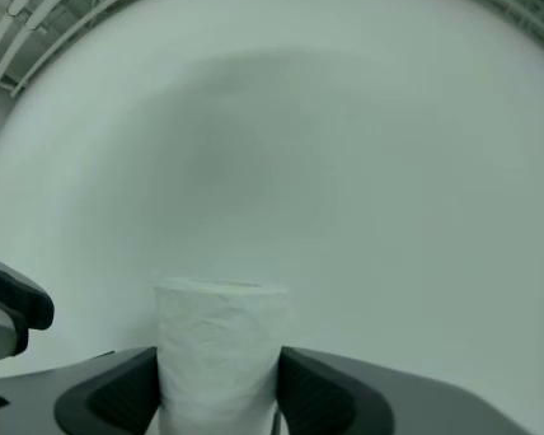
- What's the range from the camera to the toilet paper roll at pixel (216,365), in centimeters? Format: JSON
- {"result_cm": 5.1}
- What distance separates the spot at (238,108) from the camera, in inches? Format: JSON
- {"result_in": 7.3}
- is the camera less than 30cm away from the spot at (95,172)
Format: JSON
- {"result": true}
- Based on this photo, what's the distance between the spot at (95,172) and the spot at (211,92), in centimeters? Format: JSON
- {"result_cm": 17.2}
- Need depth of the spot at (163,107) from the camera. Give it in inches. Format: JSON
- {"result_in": 7.8}
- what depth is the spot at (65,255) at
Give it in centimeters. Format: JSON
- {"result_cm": 14.8}
